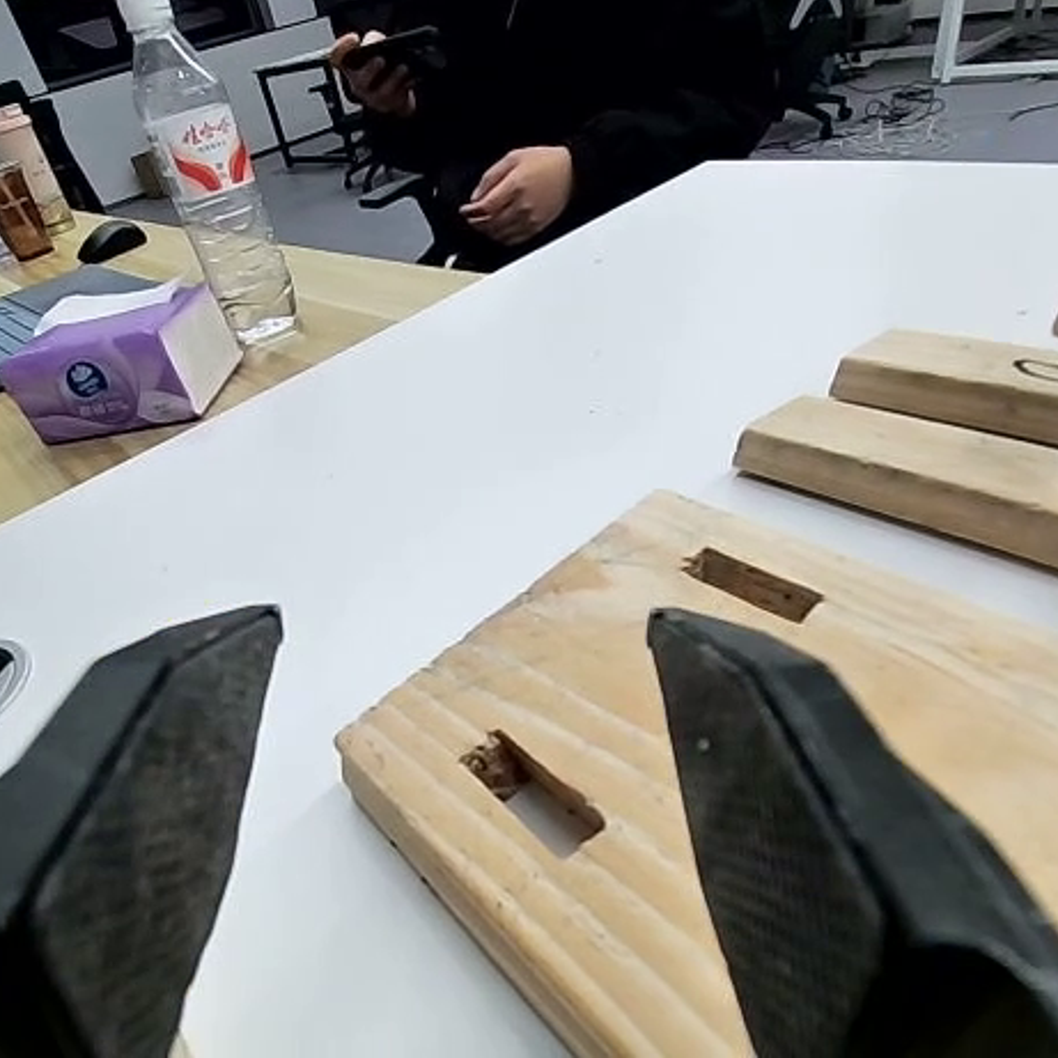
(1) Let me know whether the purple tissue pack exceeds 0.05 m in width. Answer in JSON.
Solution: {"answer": true}
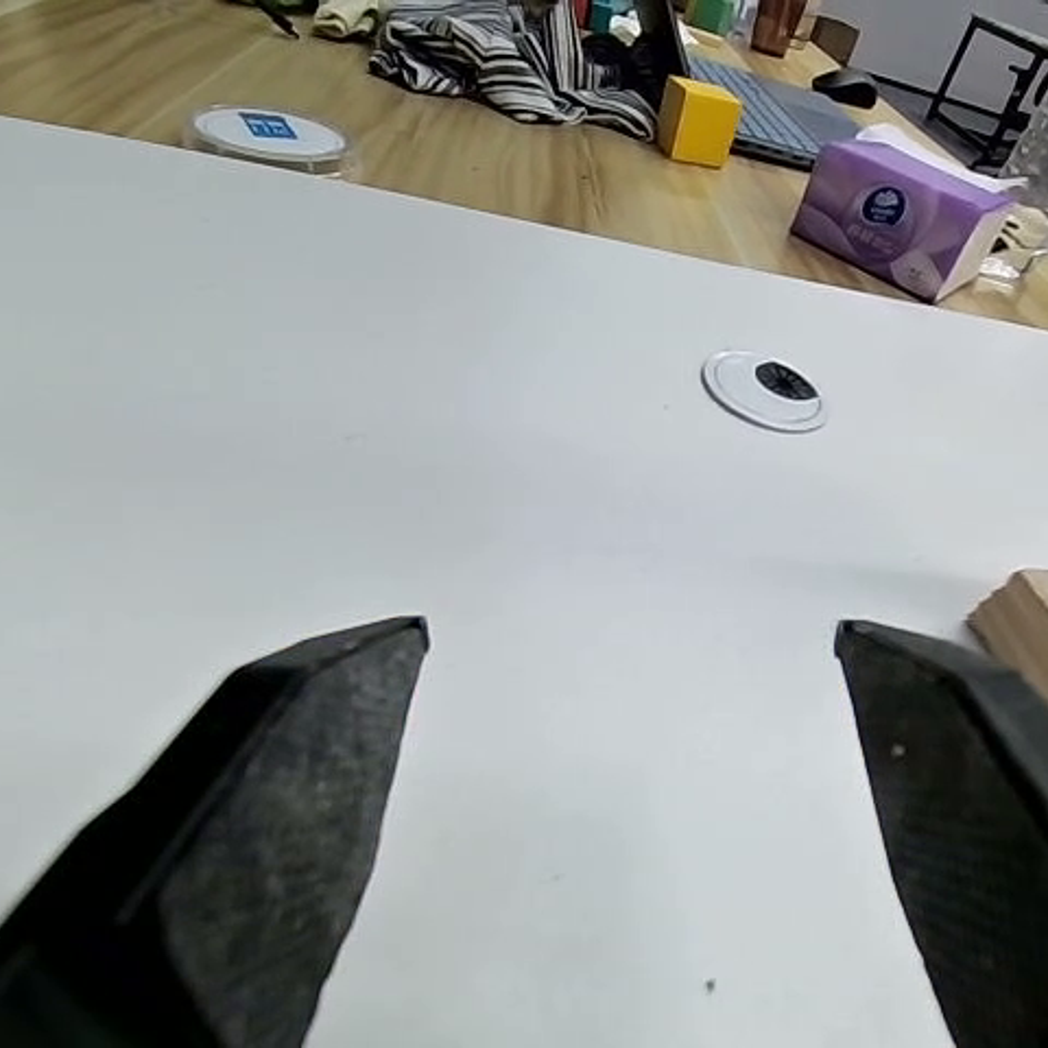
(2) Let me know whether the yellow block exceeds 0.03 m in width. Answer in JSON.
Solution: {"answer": true}
